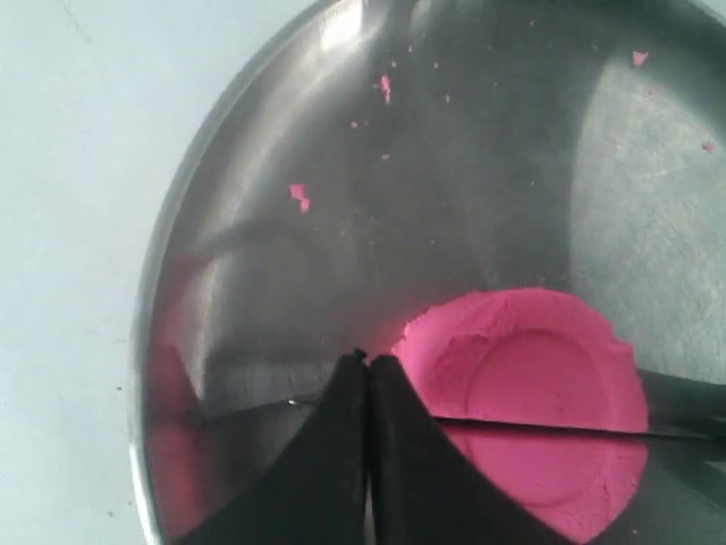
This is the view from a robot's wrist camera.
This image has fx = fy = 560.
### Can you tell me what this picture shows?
A round pink object with a ring-shaped mark and some pink crumbs sit in a shiny metal dish on a pale surface, with dark gripper parts in the foreground.

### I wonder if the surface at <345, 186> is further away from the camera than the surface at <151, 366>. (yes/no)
yes

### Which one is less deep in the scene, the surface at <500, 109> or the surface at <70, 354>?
The surface at <70, 354> is closer.

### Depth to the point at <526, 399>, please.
Maybe 14.5 cm.

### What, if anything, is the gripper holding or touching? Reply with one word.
Unclear

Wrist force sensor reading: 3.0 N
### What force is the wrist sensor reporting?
The wrist sensor is reporting 3.0 N.

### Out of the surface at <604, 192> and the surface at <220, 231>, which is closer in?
The closer one is the surface at <220, 231>.

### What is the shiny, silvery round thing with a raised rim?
A metal dish

